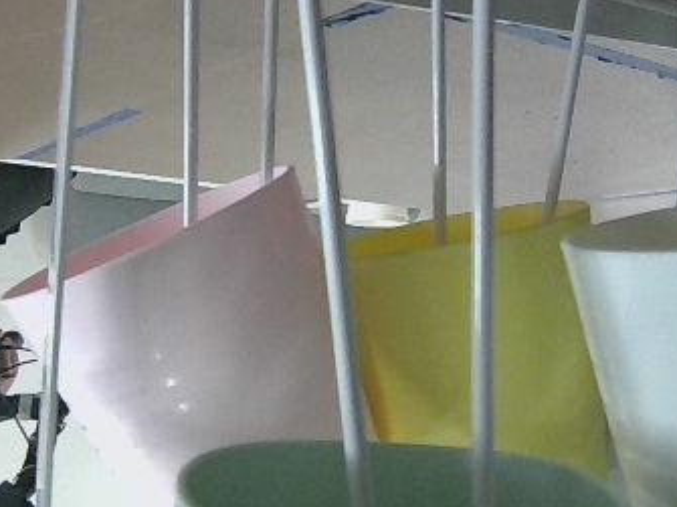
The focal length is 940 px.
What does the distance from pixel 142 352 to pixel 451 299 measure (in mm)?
73

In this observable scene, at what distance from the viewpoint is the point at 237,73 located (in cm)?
38.6

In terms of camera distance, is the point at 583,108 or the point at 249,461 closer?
the point at 249,461

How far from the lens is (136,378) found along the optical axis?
19.7 centimetres

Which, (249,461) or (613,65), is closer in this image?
(249,461)

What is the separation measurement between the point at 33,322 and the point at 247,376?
49mm

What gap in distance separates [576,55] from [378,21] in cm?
8.2

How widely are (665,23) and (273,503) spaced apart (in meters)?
0.191

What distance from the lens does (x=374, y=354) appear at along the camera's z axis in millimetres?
231

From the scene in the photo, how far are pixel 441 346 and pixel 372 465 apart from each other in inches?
2.21

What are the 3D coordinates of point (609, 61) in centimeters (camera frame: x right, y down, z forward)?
(10.2, -7.3, 35.4)

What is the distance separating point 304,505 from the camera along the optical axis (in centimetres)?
16.8

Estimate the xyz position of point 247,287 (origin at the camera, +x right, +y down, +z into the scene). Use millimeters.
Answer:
(-19, 7, 197)

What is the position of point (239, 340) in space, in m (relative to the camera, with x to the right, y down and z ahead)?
(-0.021, 0.018, 0.197)

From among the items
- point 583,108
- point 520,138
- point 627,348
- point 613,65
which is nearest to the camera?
point 627,348

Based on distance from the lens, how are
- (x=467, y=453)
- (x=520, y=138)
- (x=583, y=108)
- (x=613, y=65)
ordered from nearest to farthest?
(x=467, y=453) < (x=613, y=65) < (x=583, y=108) < (x=520, y=138)

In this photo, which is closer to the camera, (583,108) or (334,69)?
(334,69)

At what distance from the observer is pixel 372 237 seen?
27.2 centimetres

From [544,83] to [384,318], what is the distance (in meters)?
0.196

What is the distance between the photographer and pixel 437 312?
22.3 centimetres

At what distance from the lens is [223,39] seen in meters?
0.339

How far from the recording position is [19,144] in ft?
1.809

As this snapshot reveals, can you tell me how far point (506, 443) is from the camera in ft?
0.735
